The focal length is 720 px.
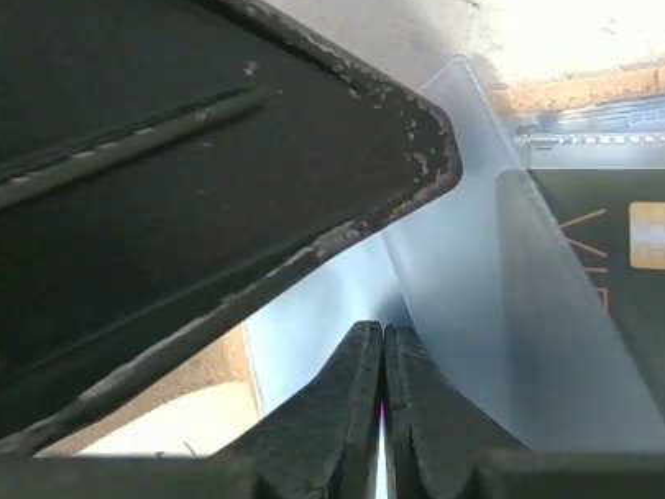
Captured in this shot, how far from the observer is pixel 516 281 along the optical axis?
0.406 ft

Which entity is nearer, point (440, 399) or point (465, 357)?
point (440, 399)

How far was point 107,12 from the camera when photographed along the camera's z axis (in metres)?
0.08

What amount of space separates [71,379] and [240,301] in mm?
22

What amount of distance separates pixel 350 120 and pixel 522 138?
0.04 meters

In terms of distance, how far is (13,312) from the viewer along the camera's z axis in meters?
0.08

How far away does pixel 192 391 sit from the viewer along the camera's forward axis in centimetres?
19.6

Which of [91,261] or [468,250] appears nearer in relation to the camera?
[91,261]

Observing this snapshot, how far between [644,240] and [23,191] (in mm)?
88

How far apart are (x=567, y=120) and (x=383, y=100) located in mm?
34

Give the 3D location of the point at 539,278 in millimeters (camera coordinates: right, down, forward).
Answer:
(36, 5, 121)

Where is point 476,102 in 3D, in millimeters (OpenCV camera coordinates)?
(26, -26, 126)

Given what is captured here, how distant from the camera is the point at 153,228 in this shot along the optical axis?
0.282 ft

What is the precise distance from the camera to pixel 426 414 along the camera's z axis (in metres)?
0.09

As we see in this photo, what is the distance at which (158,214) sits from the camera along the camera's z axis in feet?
0.28

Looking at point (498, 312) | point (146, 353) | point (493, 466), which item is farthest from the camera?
point (498, 312)

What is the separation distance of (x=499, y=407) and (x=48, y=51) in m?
0.10

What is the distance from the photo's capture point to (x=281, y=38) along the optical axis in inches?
3.72

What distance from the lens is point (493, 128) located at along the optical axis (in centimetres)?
12.4

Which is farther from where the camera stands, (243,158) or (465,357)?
(465,357)

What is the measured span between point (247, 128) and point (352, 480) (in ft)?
0.15

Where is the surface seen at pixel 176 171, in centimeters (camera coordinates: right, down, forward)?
(-1.9, -0.9, 8.8)

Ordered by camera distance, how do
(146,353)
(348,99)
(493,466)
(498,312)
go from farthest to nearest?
(498,312)
(348,99)
(146,353)
(493,466)
